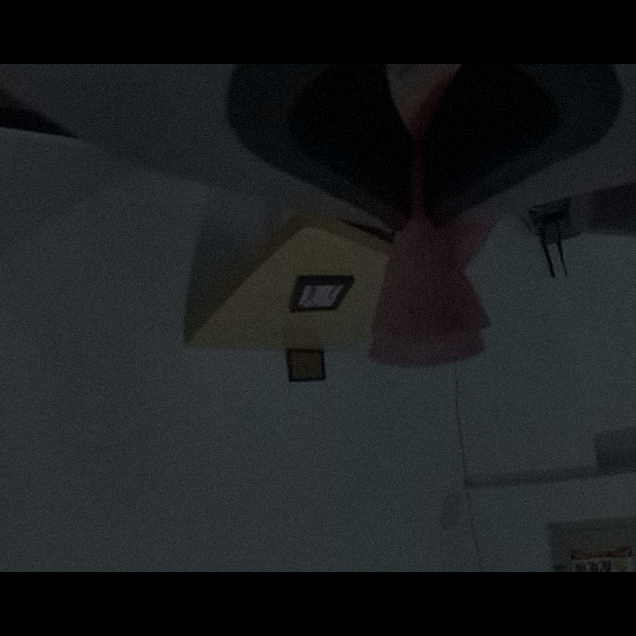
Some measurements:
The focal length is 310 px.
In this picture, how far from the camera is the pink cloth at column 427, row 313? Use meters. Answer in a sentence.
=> The camera is separated from the pink cloth at column 427, row 313 by 0.102 metres.
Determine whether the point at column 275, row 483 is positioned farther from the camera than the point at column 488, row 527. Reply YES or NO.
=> NO.
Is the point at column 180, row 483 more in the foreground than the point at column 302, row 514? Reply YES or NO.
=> YES.
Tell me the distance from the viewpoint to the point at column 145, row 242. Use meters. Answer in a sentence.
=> The picture puts the point at column 145, row 242 at a depth of 0.942 metres.
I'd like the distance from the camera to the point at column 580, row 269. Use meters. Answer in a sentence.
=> The point at column 580, row 269 has a depth from the camera of 1.093 metres.
